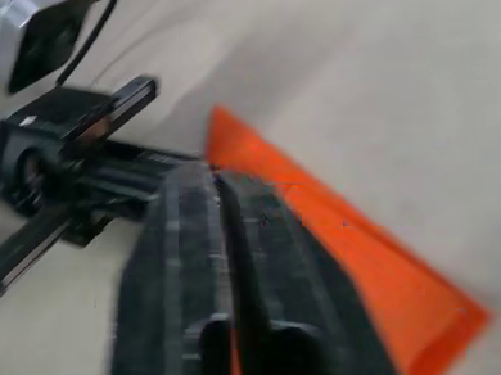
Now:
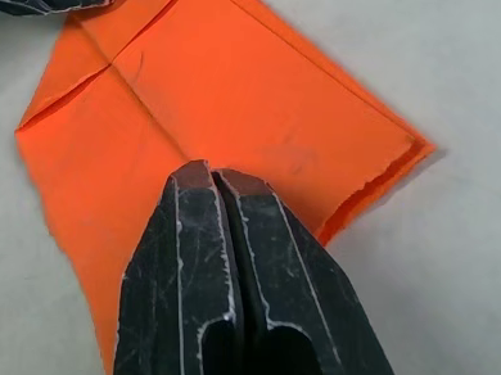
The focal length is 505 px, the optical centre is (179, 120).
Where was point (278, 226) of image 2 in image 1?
on the gripper
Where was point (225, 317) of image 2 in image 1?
on the gripper
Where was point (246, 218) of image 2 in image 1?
on the gripper
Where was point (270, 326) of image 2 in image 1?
on the gripper
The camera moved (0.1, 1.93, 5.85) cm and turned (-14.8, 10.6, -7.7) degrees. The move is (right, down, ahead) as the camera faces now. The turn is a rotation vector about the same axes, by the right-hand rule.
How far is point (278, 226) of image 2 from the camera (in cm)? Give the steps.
Same point in image 1: it moves with the camera, so can't triangulate
Depth: about 7.2 cm
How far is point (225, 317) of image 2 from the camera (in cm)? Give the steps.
Same point in image 1: it moves with the camera, so can't triangulate
Depth: about 5.8 cm
